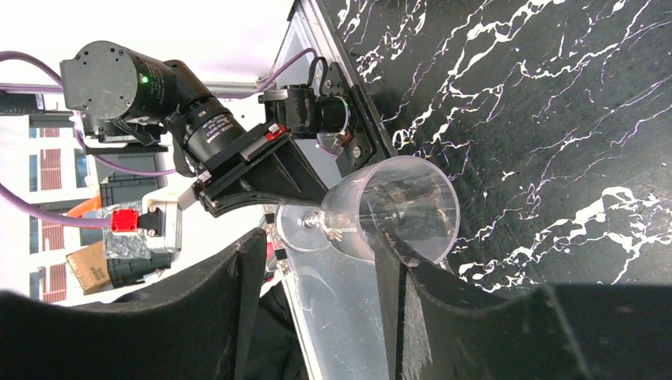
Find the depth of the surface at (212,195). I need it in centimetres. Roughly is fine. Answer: about 30 centimetres
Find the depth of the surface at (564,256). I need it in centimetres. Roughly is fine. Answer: about 32 centimetres
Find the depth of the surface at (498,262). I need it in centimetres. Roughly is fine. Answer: about 38 centimetres
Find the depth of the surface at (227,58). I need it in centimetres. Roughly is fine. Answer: about 77 centimetres
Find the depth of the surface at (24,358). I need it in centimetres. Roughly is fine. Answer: about 4 centimetres
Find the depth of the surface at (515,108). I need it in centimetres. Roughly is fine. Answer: about 34 centimetres
